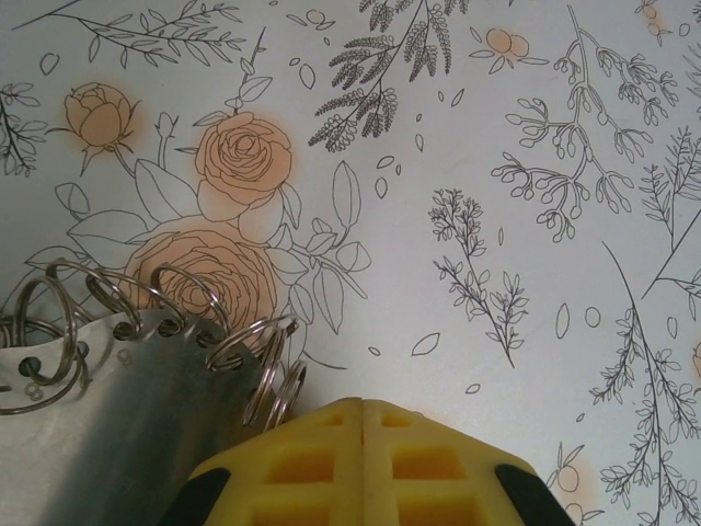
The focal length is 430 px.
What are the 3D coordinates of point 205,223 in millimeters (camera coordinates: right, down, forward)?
(-39, -11, 113)

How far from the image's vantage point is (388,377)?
0.369ft

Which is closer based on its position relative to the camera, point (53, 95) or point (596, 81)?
point (53, 95)

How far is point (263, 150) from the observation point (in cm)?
12.2

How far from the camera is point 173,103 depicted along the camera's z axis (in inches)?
4.71

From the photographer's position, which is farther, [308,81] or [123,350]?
[308,81]

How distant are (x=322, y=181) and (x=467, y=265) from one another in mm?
49

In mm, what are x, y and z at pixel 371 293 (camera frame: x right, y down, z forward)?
(5, 8, 118)

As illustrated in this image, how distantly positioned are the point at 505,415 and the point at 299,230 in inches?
3.01

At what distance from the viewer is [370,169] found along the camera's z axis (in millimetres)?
128

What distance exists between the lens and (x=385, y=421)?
0.264 ft

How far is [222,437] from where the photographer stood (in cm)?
9.9

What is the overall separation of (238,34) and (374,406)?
116 millimetres

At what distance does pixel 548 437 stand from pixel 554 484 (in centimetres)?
1.2

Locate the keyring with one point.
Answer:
(121, 416)

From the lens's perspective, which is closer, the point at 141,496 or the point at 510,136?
the point at 141,496

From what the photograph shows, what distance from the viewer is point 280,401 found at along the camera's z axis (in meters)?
0.105

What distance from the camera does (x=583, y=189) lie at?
14.5 cm
